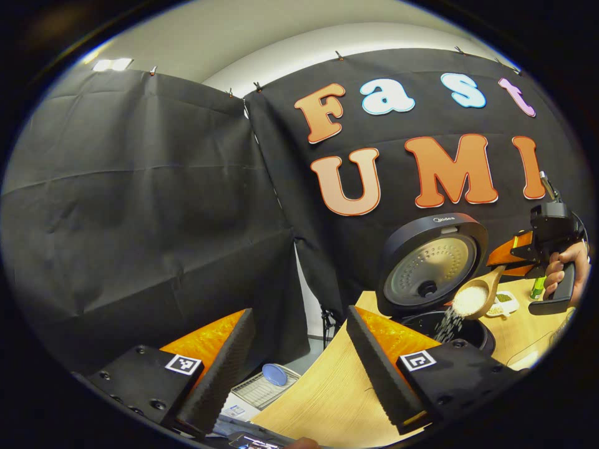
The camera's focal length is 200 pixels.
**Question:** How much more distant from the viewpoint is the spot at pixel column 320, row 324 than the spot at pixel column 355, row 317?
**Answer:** 1102 millimeters

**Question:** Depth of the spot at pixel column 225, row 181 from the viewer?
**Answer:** 762 millimeters

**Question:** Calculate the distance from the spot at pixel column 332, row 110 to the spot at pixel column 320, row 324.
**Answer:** 1463 millimeters

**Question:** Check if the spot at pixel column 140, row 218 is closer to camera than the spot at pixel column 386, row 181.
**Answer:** yes

